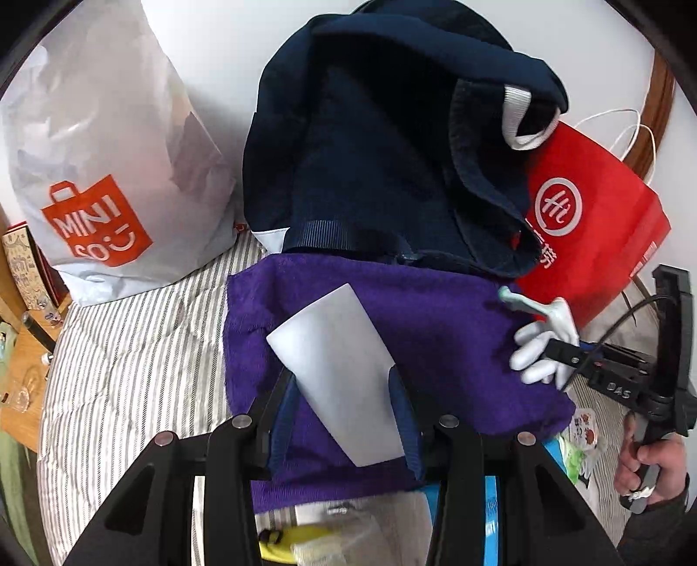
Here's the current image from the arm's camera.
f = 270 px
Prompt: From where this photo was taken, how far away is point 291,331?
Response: 116 millimetres

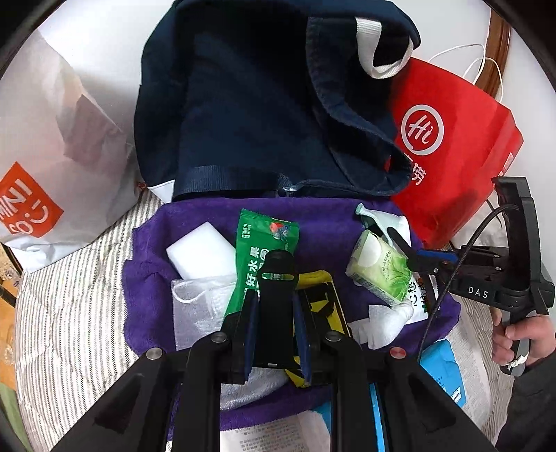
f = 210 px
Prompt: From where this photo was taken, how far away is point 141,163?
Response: 210 millimetres

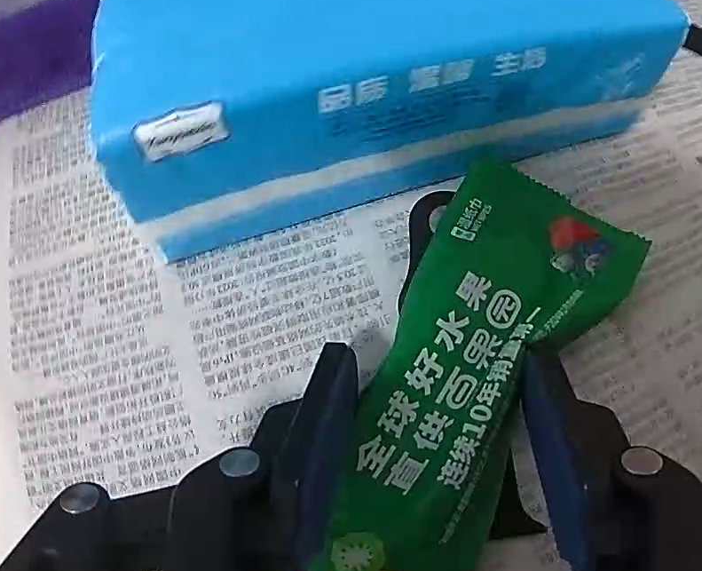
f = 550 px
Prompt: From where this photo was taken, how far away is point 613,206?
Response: 152 millimetres

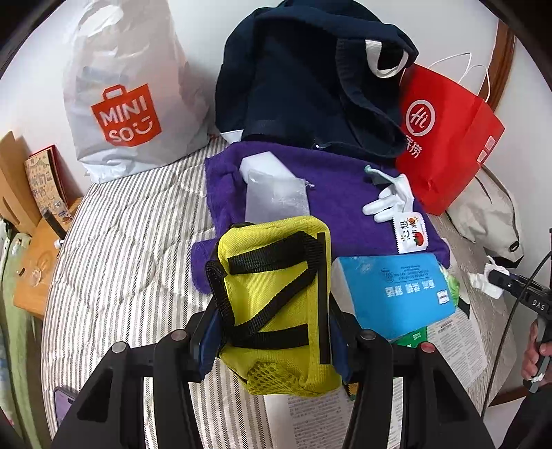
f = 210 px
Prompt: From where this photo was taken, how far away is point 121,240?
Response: 222 millimetres

